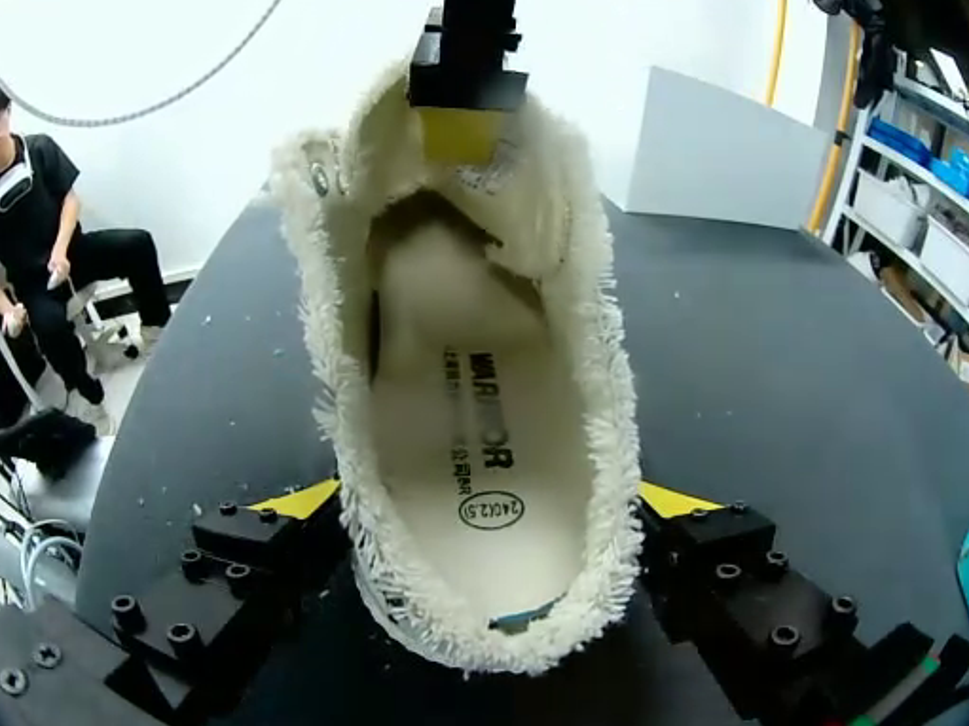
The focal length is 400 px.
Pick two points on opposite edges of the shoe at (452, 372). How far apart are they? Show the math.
True size: about 7.2 cm
Opposite edges: (328, 398), (621, 338)
Apparent size = sqrt((621 - 328)^2 + (398 - 338)^2) = 299 px
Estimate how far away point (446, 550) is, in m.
0.09
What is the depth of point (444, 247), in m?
0.14
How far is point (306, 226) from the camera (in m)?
0.09
